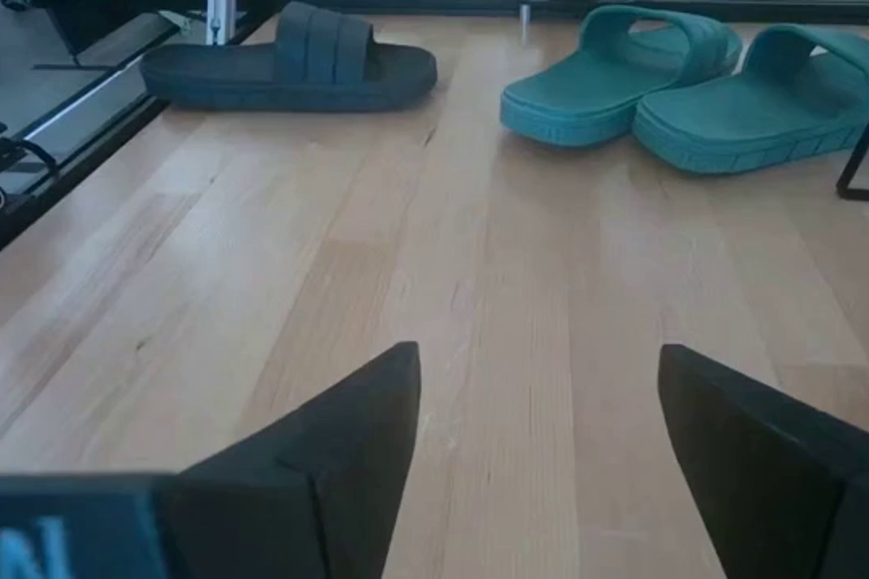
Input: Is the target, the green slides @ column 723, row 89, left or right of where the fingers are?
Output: right
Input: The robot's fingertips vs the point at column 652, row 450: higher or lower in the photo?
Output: higher
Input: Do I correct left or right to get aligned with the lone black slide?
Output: left
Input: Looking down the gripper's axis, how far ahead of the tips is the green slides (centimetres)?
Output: approximately 31.8 cm
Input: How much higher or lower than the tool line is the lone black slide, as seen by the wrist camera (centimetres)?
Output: up 7.3 cm
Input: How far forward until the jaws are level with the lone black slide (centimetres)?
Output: approximately 35.1 cm
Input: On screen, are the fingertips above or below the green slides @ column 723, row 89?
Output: below
